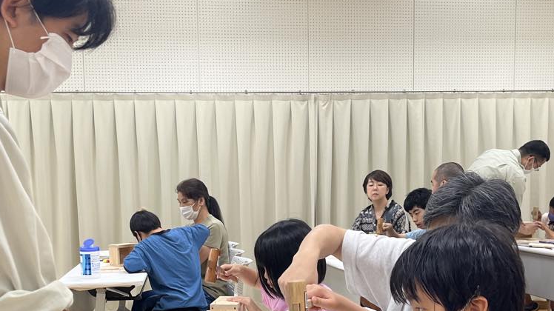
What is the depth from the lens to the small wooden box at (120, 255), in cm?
469.5
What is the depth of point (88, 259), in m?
4.23
